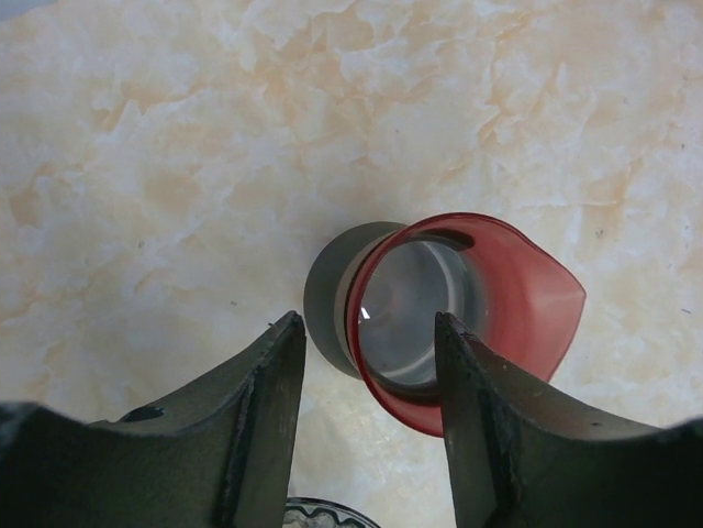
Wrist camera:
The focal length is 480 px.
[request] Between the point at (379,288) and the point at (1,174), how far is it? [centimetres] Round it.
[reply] around 21cm
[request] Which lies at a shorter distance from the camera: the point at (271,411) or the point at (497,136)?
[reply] the point at (271,411)
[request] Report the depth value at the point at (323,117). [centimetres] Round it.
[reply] around 28cm
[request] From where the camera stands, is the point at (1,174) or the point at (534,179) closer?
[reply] the point at (1,174)
